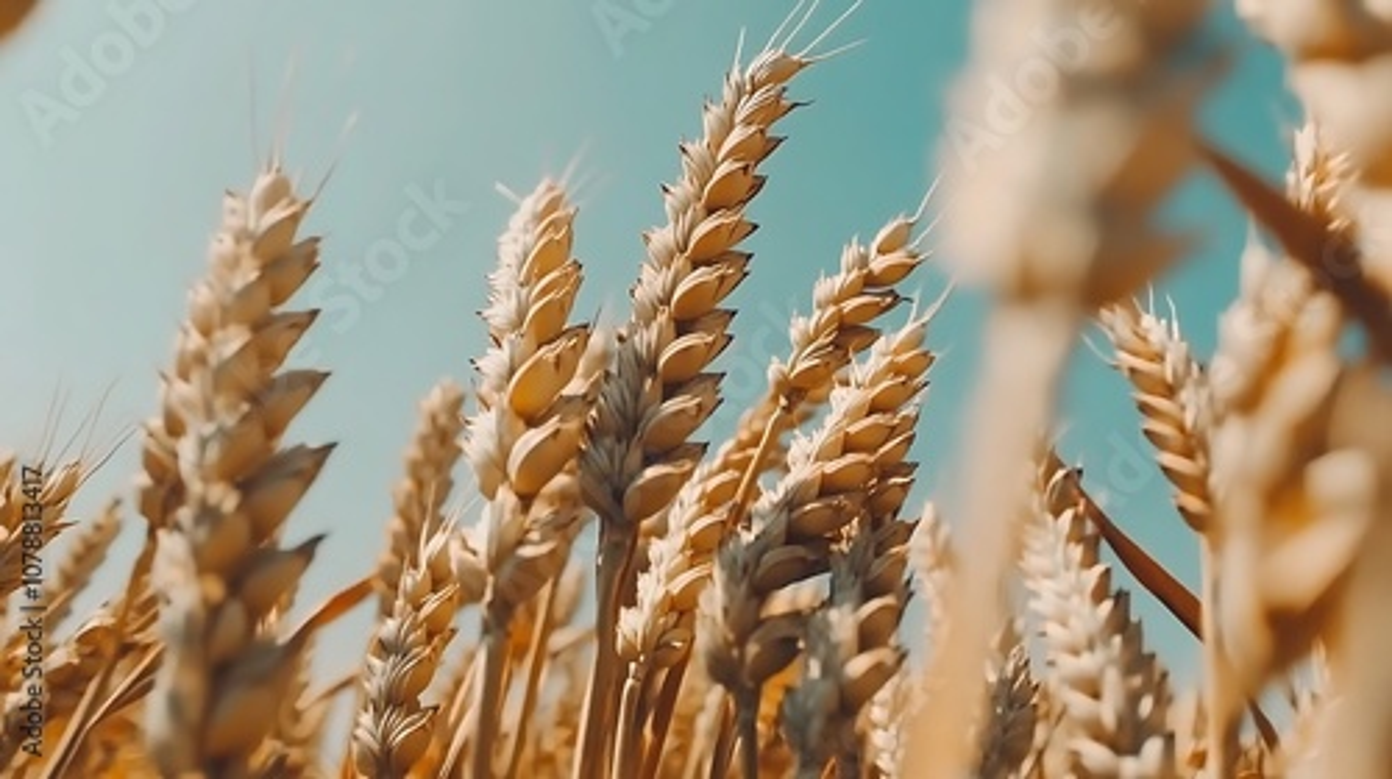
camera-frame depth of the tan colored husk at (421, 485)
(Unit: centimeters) Depth: 72.2 cm.
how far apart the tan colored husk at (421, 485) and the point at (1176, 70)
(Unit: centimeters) Close to 43.8 cm.
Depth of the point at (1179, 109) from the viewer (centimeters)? Depth: 32.0 cm.
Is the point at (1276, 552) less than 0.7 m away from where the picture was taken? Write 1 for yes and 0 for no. 1
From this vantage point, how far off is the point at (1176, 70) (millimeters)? It's roughly 322 mm from the lens.
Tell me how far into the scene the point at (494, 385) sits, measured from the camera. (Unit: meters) Roughly 0.491 m.
